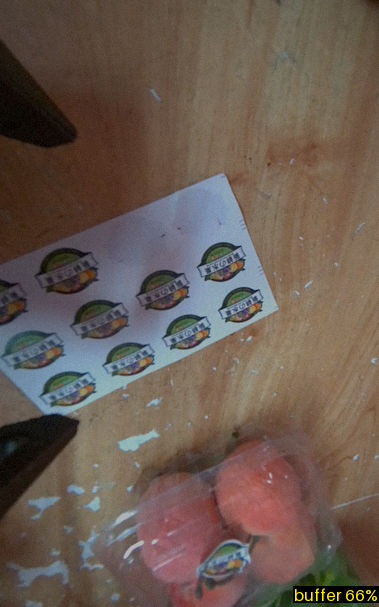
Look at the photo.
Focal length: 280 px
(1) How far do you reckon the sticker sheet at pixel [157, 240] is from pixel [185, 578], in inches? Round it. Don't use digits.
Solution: six inches
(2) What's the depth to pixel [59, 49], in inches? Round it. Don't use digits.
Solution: four inches
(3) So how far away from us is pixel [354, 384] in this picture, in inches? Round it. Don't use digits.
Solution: seven inches
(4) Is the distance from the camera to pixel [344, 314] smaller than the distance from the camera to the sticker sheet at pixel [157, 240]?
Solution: nope
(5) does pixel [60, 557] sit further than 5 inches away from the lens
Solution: yep
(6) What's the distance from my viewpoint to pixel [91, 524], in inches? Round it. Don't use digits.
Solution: seven inches
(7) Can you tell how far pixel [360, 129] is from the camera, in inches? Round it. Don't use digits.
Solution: five inches
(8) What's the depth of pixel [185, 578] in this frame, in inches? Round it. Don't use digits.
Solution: six inches
